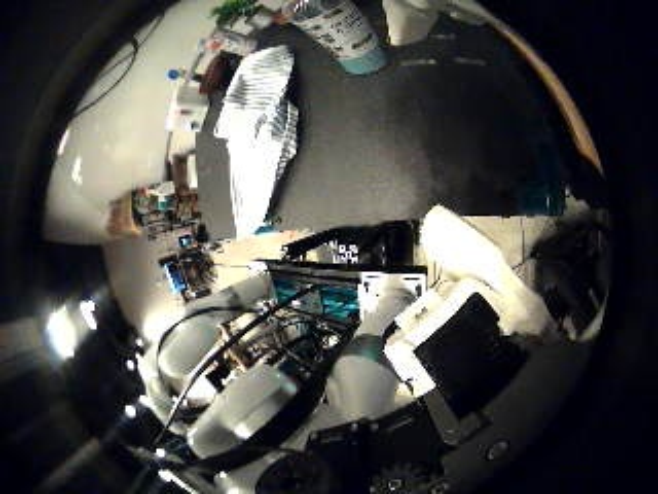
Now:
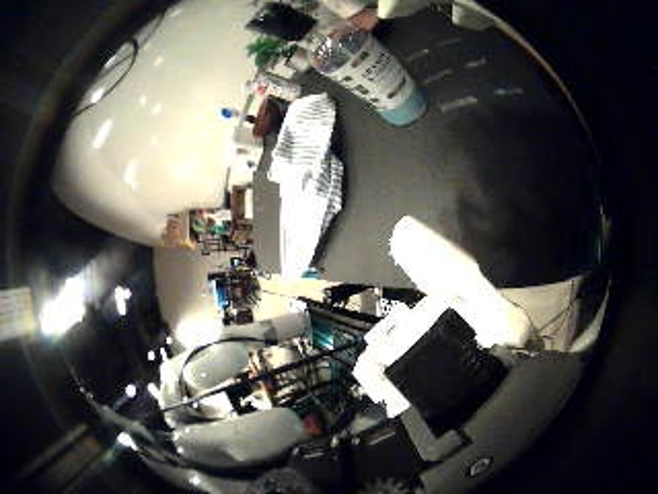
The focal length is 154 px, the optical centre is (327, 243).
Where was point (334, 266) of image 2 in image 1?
[291, 214]
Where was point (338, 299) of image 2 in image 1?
[296, 254]
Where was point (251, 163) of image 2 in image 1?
[195, 124]
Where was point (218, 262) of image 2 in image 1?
[167, 245]
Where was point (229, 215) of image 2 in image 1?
[172, 187]
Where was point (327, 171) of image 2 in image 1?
[282, 116]
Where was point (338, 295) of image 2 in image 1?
[296, 250]
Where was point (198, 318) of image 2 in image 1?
[160, 311]
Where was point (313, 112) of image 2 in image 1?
[270, 61]
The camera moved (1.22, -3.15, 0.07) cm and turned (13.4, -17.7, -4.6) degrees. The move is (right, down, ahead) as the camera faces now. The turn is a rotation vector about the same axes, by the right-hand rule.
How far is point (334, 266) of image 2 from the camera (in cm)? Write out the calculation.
Same point in image 1: (291, 214)
Lens distortion: small
Corrected for the turn = (291, 214) rotated by (-13.4, 17.7, 4.6) degrees = (341, 250)
Parallax in y = 250 - 266 = -16 px
Pixels from centre = 250 - 243 = 7 px
Depth = (focal length * move down - pixels from centre * move ahead) / parallax = (154 * (-3.15) - 7 * 0.07) / (-16) = (-485.1 - 0.49) / (-16) = -485.59 / (-16) = 30.3 cm
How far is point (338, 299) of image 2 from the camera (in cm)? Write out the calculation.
Same point in image 1: (296, 254)
Lens distortion: small
Corrected for the turn = (296, 254) rotated by (-13.4, 17.7, 4.6) degrees = (342, 291)
Parallax in y = 291 - 299 = -8 px, too small to triangulate
Depth by eye: about 52.7 cm
